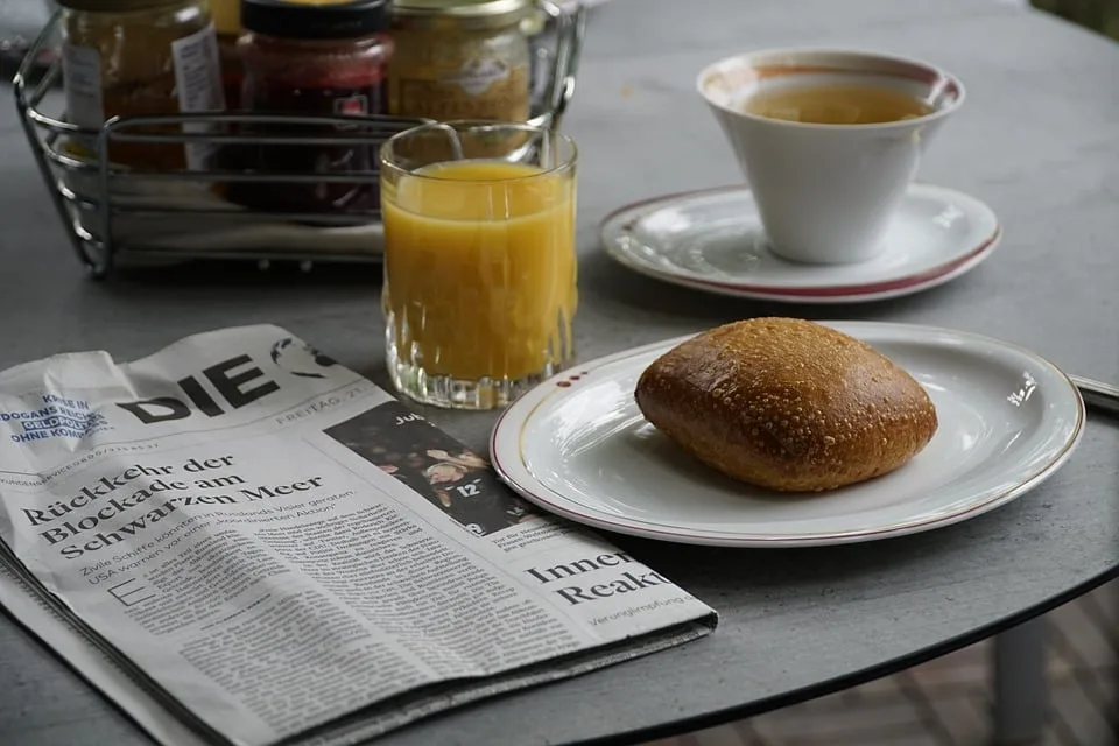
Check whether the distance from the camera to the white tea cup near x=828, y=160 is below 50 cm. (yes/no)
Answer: No
